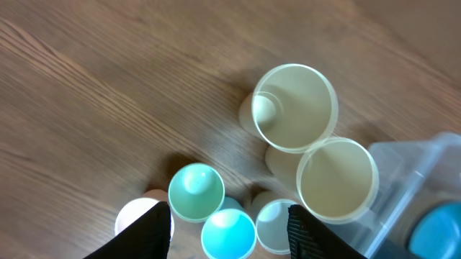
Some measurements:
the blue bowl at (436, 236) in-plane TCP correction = right: 13 in, down: 10 in
